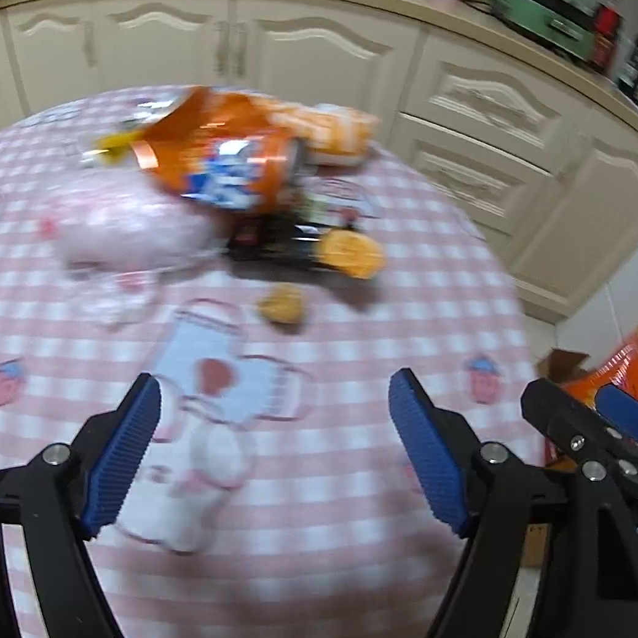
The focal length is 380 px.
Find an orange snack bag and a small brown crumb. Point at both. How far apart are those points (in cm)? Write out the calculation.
Orange snack bag: at (331, 129), depth ≈ 26.9 cm
Small brown crumb: at (281, 304), depth ≈ 20.1 cm
Difference in the image plane ≈ 13.3 cm
Depth difference = 26.9 - 20.1 = 6.8 cm
Total distance = √(difference in the image plane² + depth difference²) = √(13.3² + 6.8²) = 14.9 cm
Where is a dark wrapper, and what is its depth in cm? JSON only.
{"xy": [276, 243], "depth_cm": 23.1}
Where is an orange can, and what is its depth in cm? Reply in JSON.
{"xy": [233, 169], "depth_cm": 20.8}
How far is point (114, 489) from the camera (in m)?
0.073
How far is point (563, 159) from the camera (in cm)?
66.0
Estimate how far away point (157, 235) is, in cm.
20.3
